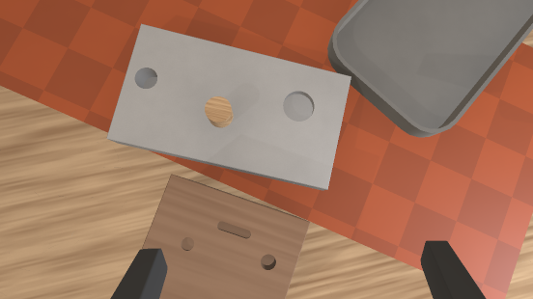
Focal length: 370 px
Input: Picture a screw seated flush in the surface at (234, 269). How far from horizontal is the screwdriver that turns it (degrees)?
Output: 90
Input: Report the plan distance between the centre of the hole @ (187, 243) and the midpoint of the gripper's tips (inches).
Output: 2.4
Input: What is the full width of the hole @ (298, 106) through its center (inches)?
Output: 1.1
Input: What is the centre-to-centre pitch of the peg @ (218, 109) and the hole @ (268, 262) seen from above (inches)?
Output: 4.6
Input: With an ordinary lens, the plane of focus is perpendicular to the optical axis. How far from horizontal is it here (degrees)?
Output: 8
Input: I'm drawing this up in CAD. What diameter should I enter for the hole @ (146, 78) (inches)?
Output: 0.7
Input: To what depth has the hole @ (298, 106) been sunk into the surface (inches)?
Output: 0.3
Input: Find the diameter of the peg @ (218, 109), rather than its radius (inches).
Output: 0.8
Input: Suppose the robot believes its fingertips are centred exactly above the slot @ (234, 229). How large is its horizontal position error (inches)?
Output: 1.1
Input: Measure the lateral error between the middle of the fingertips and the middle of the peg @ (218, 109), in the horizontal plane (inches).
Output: 3.9
